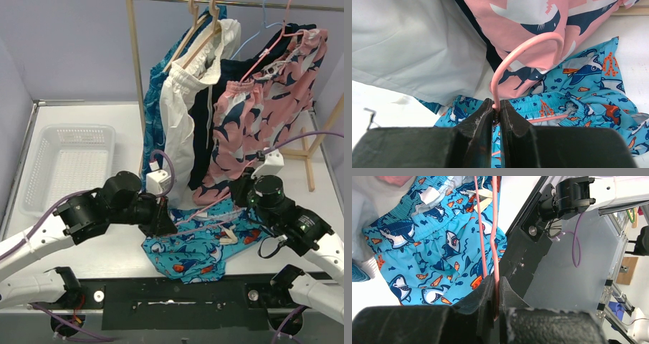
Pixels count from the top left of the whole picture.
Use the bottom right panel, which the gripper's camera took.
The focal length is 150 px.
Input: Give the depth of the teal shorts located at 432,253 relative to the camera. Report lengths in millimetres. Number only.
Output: 272
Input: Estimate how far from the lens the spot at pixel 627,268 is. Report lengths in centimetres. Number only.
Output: 208.0
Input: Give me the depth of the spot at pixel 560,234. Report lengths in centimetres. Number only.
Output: 51.5
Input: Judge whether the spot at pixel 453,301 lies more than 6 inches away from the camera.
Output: Yes
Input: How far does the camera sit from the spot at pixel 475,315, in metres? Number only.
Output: 0.047
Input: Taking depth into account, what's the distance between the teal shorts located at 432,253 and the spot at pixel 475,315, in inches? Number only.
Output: 10.1
